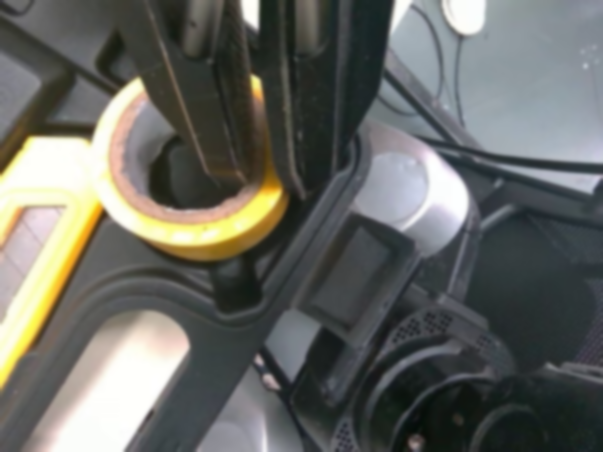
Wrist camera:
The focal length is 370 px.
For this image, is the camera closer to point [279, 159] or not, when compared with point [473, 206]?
Yes.
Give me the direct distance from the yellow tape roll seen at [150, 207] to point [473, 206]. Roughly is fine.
10 inches.
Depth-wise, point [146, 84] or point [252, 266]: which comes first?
Point [146, 84].
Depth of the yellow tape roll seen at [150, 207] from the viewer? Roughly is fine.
3 inches.
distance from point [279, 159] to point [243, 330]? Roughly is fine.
2 inches.
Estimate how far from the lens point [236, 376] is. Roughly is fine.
4 inches.
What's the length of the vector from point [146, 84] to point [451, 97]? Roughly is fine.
34 inches.
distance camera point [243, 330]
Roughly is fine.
4 inches.
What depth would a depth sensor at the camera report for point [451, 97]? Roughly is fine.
32 inches.
